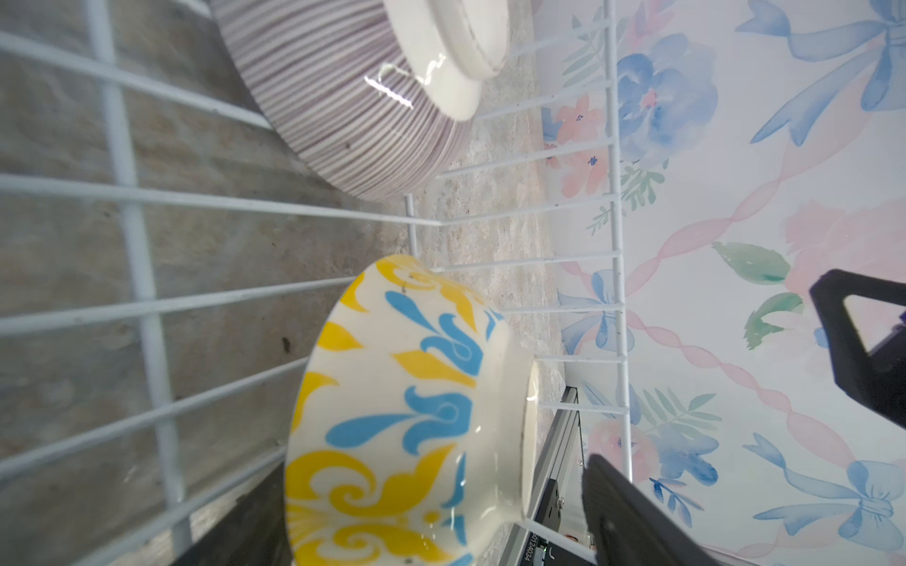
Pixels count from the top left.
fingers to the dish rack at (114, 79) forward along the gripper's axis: 4.7 cm
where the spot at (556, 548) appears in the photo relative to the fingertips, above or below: below
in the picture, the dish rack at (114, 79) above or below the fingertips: above
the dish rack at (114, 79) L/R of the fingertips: left
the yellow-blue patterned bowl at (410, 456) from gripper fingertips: 3.0 cm
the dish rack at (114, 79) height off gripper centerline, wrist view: 9.8 cm up
